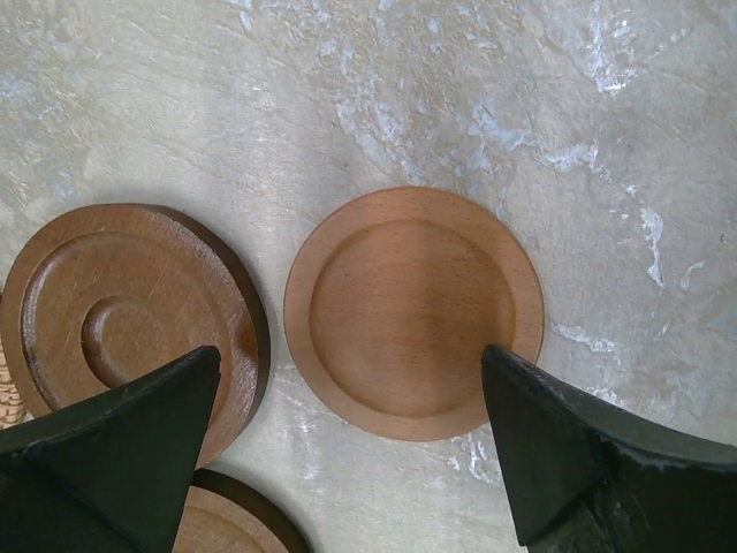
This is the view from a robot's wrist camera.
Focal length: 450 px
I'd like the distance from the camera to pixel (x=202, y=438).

131 mm

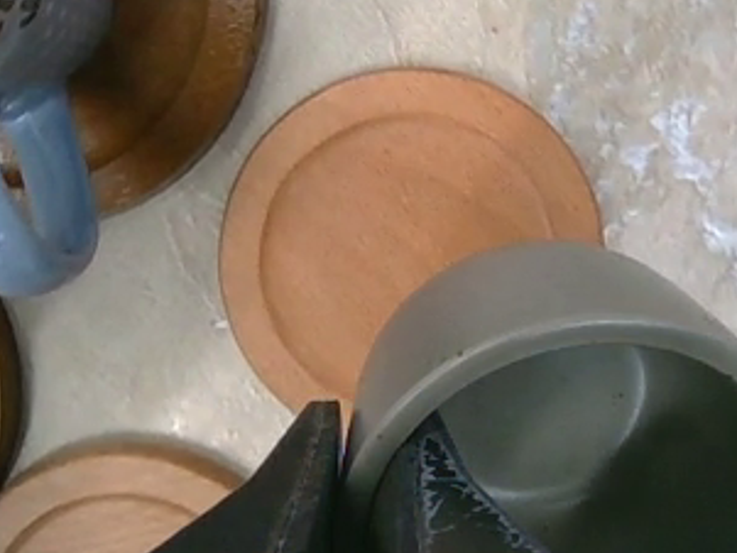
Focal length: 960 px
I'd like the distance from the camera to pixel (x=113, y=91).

219 mm

